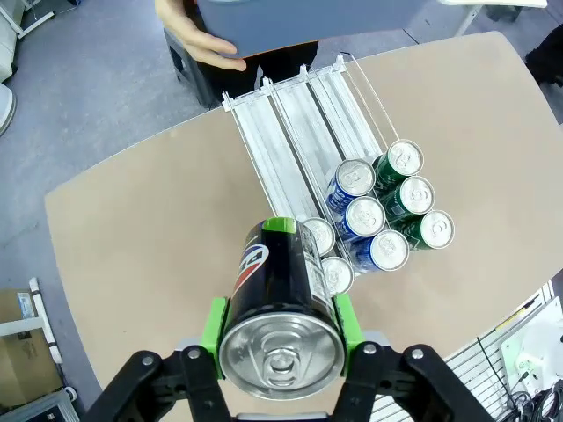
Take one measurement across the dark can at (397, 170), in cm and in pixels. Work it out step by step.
Physical size: about 4.5 cm
Edges: (385, 152), (404, 180)
Apparent size = sqrt((404 - 385)^2 + (180 - 152)^2) = 34 px
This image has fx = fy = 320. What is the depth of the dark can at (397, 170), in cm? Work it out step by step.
Depth = focal length * physical size / apparent size = 320 * 4.5 / 34 = 42.4 cm
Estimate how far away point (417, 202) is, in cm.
38.8
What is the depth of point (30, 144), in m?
1.49
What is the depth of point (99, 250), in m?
0.53
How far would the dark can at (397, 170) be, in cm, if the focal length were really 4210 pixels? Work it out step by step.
Depth = focal length * physical size / apparent size = 4210 * 4.5 / 34 = 557.2 cm
